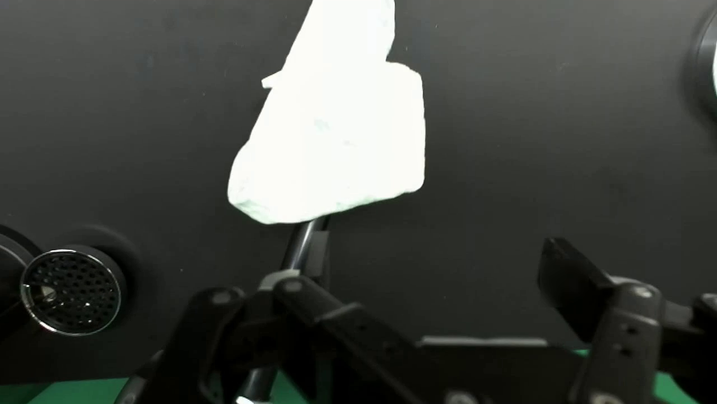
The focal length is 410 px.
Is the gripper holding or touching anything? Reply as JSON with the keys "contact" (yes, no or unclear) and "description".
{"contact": "unclear", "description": "A dark rod runs from beside the left finger up to a bright white object, but it is hard to tell whether the gripper is holding it."}
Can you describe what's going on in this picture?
A black robotic gripper reaches over a dark surface, with a very bright, overexposed white object ahead of it and a dark rod leading up to that object. At the left is a round, dark piece with a perforated face and a shiny rim, and another rounded item is cut off at the right edge. Bits of green show along the bottom.
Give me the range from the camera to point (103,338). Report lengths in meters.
~0.441 m
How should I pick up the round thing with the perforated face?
Grip it gently by its sides, avoiding the perforated face.
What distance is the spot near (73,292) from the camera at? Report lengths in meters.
~0.397 m
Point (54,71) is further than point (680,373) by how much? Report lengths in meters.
~0.252 m
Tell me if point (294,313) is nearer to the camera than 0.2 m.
yes
